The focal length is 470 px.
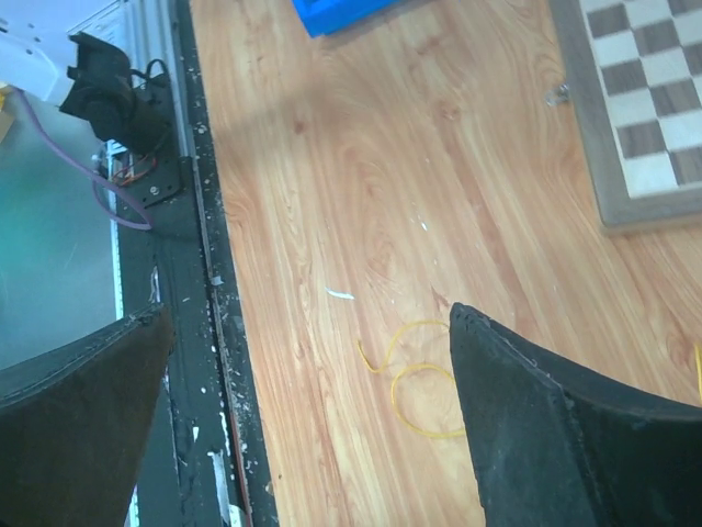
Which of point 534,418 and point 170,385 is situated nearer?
point 534,418

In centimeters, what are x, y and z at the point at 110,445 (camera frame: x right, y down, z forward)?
(-5.5, 4.2, 10.5)

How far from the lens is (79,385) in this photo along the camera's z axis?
0.302 ft

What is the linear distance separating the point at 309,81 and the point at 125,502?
52.5 centimetres

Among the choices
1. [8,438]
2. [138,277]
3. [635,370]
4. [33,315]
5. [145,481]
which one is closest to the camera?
[8,438]

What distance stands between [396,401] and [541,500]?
349 mm

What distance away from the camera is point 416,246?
0.458 metres

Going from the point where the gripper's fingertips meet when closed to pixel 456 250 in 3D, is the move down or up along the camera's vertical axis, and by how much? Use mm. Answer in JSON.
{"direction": "up", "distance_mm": 29}

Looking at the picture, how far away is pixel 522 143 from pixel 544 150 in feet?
0.069

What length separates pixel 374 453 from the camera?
1.368ft

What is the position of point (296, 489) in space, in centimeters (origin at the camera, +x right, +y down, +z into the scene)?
(-5.0, 20.8, 43.1)

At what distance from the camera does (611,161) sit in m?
0.396

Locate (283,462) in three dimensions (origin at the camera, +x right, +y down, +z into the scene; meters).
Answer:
(-0.064, 0.188, 0.442)

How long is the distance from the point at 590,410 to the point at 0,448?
0.090 metres

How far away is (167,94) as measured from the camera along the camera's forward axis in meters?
0.632

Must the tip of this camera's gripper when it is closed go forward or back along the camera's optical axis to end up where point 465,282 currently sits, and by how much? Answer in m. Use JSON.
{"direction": "forward", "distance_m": 0.284}

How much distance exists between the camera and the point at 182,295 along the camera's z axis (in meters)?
0.532

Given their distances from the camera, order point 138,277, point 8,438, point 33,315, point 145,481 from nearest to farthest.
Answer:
point 8,438 → point 145,481 → point 138,277 → point 33,315

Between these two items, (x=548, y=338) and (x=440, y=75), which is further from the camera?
(x=440, y=75)

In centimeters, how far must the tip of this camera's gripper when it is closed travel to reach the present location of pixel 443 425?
29.8

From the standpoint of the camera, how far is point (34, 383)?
0.266 ft

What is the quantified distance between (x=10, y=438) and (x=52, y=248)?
0.665 m

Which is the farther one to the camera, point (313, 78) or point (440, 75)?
point (313, 78)

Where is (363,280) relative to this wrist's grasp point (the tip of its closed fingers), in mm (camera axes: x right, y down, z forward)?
(26, 0, 317)

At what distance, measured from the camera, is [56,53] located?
1.504 ft

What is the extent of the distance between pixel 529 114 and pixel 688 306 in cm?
21.4

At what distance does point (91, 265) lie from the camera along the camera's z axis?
593 mm
